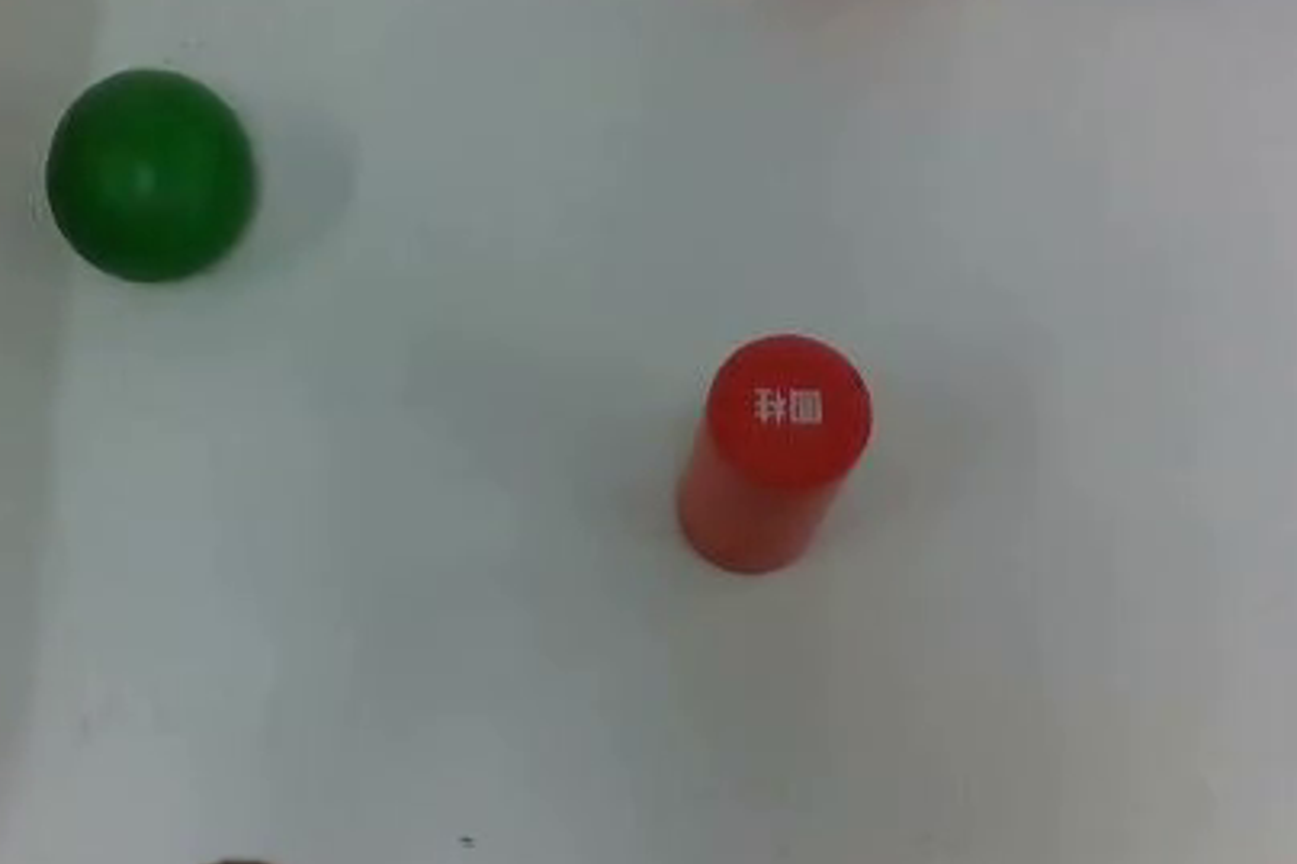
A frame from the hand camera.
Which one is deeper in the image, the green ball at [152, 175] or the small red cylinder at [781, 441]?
The green ball

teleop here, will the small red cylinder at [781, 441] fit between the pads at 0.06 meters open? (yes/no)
Yes

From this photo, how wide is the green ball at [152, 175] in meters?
0.043 meters

